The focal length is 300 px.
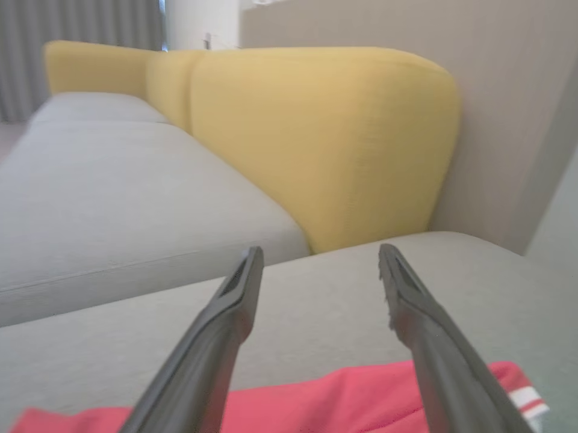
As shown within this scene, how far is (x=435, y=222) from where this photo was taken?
0.724 meters

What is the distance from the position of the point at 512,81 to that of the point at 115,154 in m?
0.919

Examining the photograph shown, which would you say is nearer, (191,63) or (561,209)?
(561,209)

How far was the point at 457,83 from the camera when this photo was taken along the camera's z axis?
2.108 ft

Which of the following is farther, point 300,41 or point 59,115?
point 59,115

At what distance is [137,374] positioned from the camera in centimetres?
22.8

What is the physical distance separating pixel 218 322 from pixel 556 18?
74.0 centimetres

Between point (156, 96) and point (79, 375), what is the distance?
82.03 inches

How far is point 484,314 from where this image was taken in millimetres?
316

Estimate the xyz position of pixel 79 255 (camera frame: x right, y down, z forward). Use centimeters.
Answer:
(-28.7, 5.4, 42.5)

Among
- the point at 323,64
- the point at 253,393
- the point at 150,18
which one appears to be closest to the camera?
the point at 253,393

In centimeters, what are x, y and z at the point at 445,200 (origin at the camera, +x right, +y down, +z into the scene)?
(38.6, -4.0, 69.3)

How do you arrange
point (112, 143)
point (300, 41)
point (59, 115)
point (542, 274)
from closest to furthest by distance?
1. point (542, 274)
2. point (112, 143)
3. point (300, 41)
4. point (59, 115)

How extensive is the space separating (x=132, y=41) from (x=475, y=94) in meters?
3.389

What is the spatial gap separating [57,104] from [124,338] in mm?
1821

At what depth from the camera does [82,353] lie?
247 millimetres

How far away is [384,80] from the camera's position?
1.635 ft

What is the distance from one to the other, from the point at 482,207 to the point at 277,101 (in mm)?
534

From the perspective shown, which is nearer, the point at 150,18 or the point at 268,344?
the point at 268,344

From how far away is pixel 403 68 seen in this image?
504 mm

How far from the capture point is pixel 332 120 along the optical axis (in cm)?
55.0

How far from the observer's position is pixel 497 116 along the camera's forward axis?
22.70 inches

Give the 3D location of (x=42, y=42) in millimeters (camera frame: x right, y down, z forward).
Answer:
(-2133, -1512, 2696)
